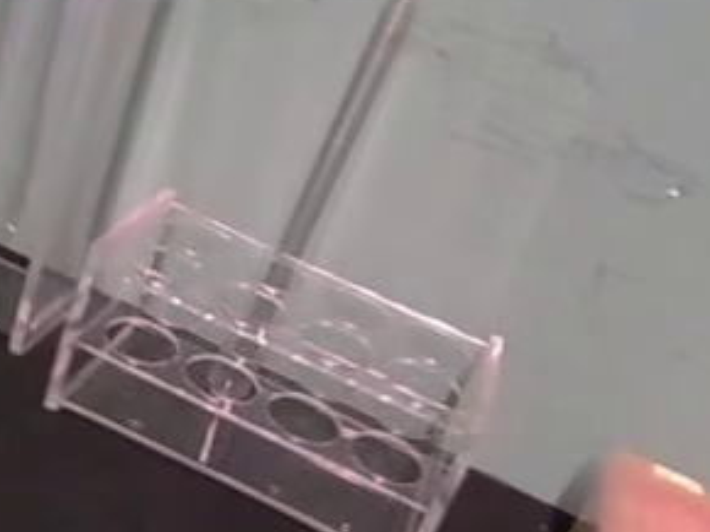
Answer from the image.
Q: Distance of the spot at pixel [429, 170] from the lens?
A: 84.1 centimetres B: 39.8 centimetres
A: B
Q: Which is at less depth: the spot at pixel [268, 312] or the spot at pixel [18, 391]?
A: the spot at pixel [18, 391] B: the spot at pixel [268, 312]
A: A
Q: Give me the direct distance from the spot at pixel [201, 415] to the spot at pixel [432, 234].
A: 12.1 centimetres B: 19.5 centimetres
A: A
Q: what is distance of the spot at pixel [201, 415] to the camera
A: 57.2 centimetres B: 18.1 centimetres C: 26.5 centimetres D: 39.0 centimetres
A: D
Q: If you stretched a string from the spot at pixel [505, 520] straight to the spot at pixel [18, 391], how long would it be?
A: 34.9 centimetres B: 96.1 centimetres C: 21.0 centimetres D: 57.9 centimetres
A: C
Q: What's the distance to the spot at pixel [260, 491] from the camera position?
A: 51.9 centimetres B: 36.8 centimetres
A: B
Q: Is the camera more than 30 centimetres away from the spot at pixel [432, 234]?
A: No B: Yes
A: B
